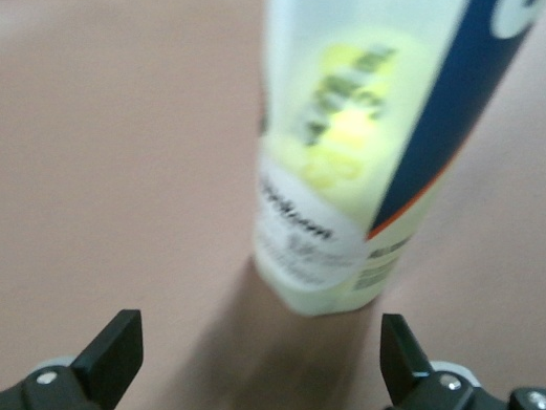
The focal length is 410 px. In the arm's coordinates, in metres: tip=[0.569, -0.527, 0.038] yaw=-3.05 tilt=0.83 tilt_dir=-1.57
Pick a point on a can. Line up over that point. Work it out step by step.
Can: pixel (369, 139)
Spot straight below the gripper: (260, 369)
Gap right in the picture ≈ 0.026 m
Gap up in the picture ≈ 0.019 m
Picture right, in the arm's axes = (cos(yaw), sin(yaw)) = (cos(-3.05), sin(-3.05)) = (-0.996, -0.091)
Picture up, in the arm's axes = (-sin(yaw), cos(yaw)) = (0.091, -0.996)
Move = gap right × picture right + gap up × picture up = 0.026 × (-0.996, -0.091) + 0.019 × (0.091, -0.996) = (-0.024, -0.021) m
Target = tip + move = (0.569, -0.527) + (-0.024, -0.021) = (0.545, -0.548) m
Distance to move = √((-0.024)² + (-0.021)²) = 0.032 m
Lined up to begin with (within 0.02 m)? 0.032 ≥ 0.02, so no
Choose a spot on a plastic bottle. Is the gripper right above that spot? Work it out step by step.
Plastic bottle: pixel (353, 103)
Spot straight below the gripper: (260, 369)
Gap right in the picture ≈ 0.019 m
Gap up in the picture ≈ 0.021 m
Picture right, in the arm's axes = (cos(yaw), sin(yaw)) = (cos(-3.05), sin(-3.05)) = (-0.996, -0.091)
Picture up, in the arm's axes = (-sin(yaw), cos(yaw)) = (0.091, -0.996)
Move = gap right × picture right + gap up × picture up = 0.019 × (-0.996, -0.091) + 0.021 × (0.091, -0.996) = (-0.017, -0.023) m
Target = tip + move = (0.569, -0.527) + (-0.017, -0.023) = (0.552, -0.550) m
Distance to move = √((-0.017)² + (-0.023)²) = 0.029 m
Lined up (within 0.02 m)? 0.029 ≥ 0.02, so no
